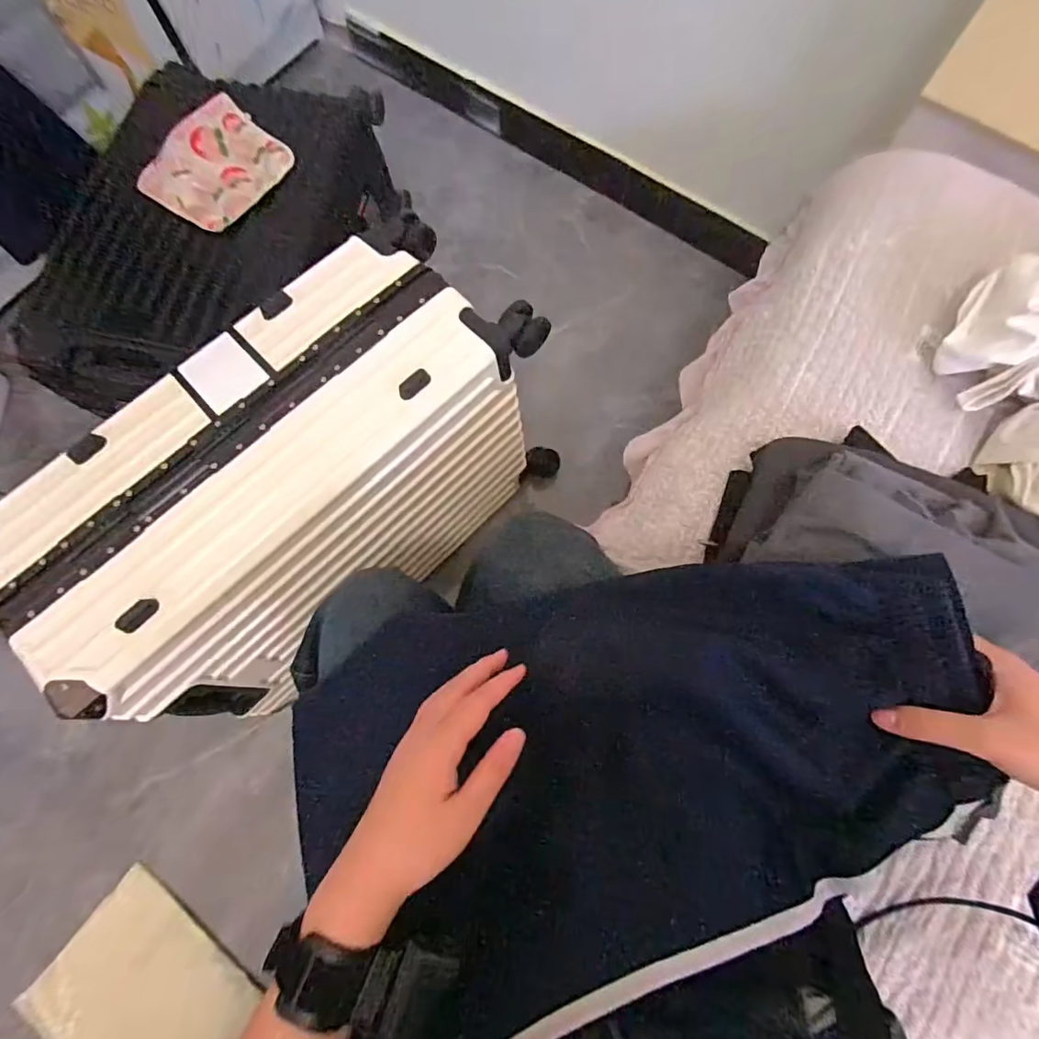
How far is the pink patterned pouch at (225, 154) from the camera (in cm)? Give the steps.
Opposite edges: (250, 114), (168, 210)
Real span: about 20.4 cm
Span in the image = sqrt((250 - 168)^2 + (210 - 114)^2) = 126 px
Focal length: about 530 px
Depth = focal length * real span / span in the image = 530 * 20.4 / 126 = 85.8 cm
